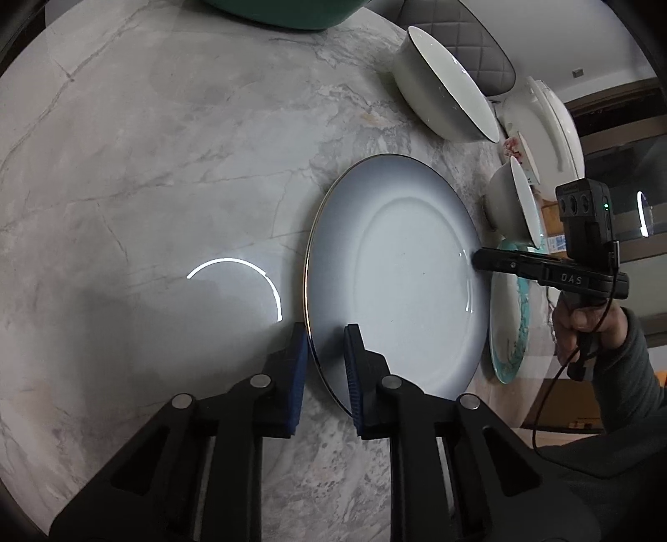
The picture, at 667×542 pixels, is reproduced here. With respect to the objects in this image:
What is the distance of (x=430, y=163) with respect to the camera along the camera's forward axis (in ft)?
0.802

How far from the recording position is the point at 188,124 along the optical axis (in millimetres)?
123

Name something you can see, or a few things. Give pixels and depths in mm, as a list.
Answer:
- marble table (146, 167): 110 mm

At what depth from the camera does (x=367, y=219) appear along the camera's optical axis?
17.6 cm

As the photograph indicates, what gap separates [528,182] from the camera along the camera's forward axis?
1.368 feet

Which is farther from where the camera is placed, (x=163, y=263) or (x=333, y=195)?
(x=333, y=195)

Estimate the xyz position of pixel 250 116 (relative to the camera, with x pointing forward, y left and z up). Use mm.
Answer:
(145, 53, 102)

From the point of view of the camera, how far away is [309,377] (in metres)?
0.142

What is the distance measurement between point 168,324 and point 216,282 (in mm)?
36

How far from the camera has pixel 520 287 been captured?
35.5 cm

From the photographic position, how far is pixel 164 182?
4.59 inches

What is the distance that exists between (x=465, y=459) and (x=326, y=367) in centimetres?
9.7

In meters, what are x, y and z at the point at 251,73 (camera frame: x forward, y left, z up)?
(0.145, 0.059, 0.148)

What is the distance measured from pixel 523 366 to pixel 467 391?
0.804 ft

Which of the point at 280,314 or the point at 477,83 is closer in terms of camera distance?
the point at 280,314

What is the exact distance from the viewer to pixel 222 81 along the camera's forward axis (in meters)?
0.134

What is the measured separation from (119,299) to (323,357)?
117mm
